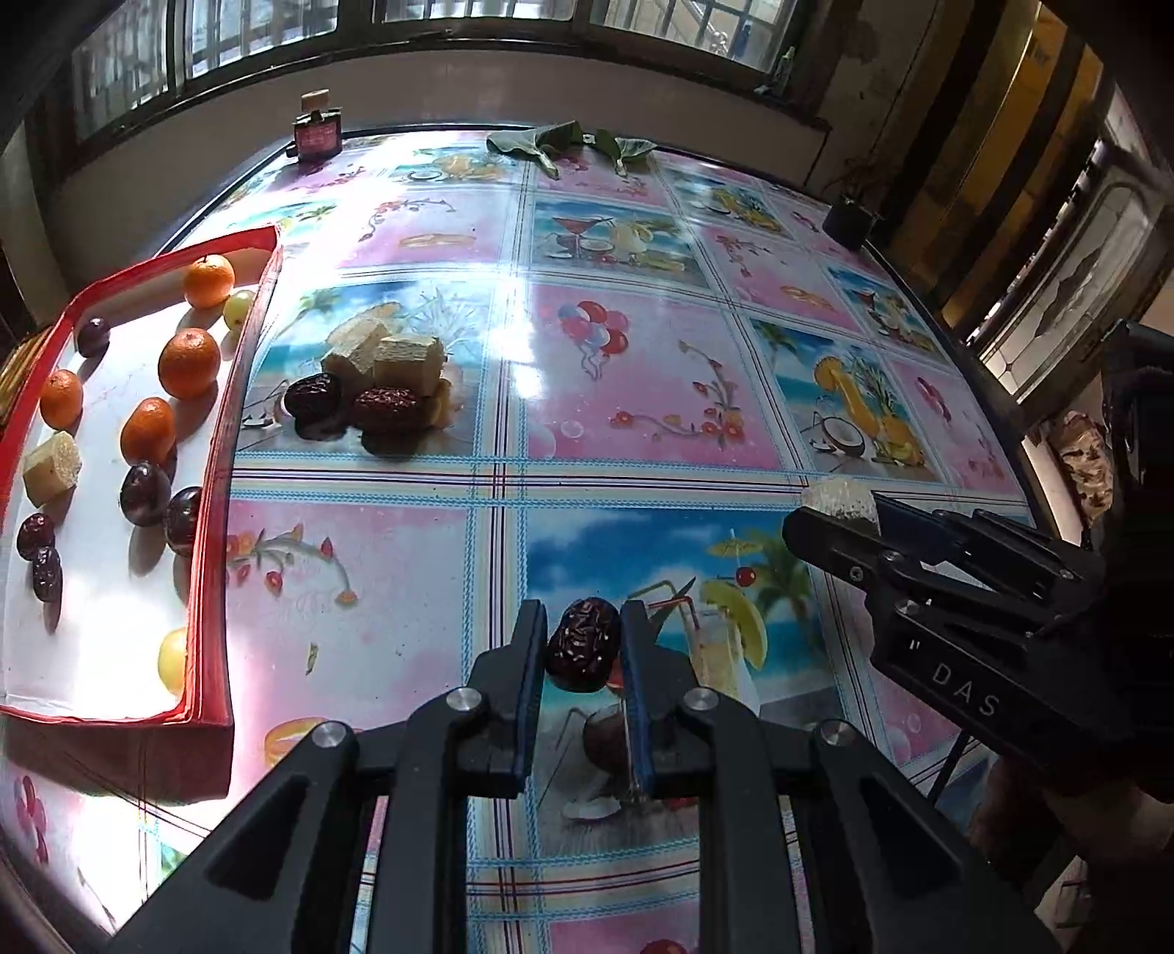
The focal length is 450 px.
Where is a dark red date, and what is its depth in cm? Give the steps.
Position in the image: (584, 644)
Edges: (565, 691), (604, 599)
Size in the image = √((604 - 565)² + (691 - 599)²) = 100 px
True size ≈ 2.7 cm
Distance = focal length · true size / size in the image = 450 · 2.7 / 100 = 12.2 cm
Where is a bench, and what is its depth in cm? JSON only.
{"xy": [624, 382], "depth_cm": 21.8}
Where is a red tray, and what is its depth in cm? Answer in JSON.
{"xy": [221, 456], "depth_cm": 13.8}
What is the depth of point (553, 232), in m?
0.291
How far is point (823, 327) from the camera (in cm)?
29.8
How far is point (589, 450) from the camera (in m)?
0.193
